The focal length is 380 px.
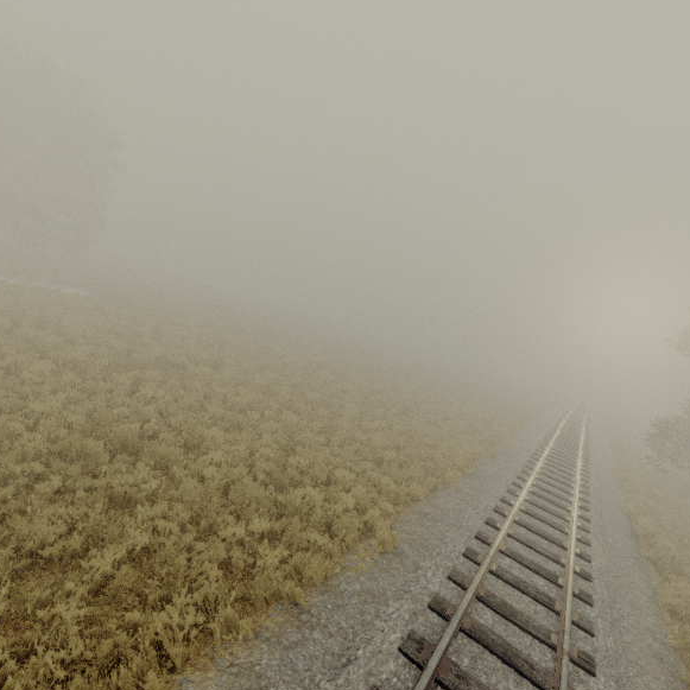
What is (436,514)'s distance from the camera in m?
9.90

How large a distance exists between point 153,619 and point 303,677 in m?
2.07

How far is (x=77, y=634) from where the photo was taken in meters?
4.51

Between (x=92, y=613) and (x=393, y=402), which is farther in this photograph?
(x=393, y=402)

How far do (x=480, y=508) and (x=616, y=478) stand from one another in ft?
50.1

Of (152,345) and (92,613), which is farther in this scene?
(152,345)

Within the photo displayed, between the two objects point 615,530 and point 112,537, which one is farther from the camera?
point 615,530

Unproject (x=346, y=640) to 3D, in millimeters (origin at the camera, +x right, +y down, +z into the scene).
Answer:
(20, 4227, 5305)

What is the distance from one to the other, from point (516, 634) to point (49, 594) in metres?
7.10

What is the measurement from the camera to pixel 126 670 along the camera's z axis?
4229 mm

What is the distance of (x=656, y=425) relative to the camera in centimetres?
2349

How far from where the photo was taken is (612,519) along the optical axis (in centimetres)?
1356

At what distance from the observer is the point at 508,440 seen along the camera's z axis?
18.8m

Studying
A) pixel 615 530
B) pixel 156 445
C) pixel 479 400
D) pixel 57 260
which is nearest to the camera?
pixel 156 445

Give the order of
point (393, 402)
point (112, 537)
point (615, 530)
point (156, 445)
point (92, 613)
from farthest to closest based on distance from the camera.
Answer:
point (393, 402) > point (615, 530) > point (156, 445) > point (112, 537) > point (92, 613)

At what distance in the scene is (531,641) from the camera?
6.17 m

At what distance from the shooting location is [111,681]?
4.40 meters

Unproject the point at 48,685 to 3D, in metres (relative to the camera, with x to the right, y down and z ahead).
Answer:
(-3.20, 3.69, 4.01)

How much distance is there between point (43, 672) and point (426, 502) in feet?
28.7

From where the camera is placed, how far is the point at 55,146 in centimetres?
3326

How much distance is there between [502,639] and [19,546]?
7.64m

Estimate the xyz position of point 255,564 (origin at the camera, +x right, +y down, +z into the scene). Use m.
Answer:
(-1.65, 4.10, 6.95)
